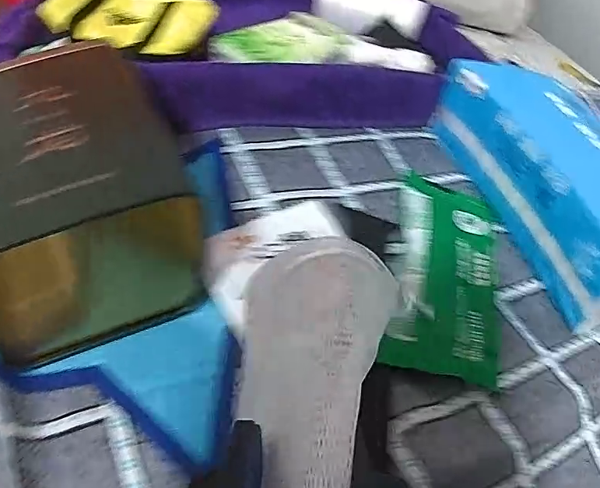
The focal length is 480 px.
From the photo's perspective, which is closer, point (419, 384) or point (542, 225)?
point (419, 384)

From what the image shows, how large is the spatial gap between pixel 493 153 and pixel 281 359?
18.3 centimetres

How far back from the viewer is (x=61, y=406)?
0.14m

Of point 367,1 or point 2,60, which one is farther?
point 367,1

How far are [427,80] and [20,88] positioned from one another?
0.21 metres

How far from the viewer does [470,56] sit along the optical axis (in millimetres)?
338

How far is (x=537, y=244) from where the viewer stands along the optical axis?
0.22 m

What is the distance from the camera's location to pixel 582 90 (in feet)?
1.28

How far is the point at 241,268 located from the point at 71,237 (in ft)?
0.26

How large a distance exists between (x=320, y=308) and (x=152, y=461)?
0.07m

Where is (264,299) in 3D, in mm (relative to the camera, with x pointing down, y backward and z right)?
(15, -128, -10)

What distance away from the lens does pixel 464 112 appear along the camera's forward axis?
10.13 inches

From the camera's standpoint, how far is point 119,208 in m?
0.12

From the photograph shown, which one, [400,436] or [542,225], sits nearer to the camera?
[400,436]

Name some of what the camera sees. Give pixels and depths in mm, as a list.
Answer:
- pale grey sock (314, 363): 116 mm
- green tissue pack (445, 287): 203 mm
- dark tin box (68, 193): 125 mm

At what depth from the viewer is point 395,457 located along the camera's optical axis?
146mm

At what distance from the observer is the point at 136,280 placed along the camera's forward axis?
0.493 feet

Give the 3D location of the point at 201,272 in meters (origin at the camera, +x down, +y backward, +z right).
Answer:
(0.010, -0.166, -0.034)
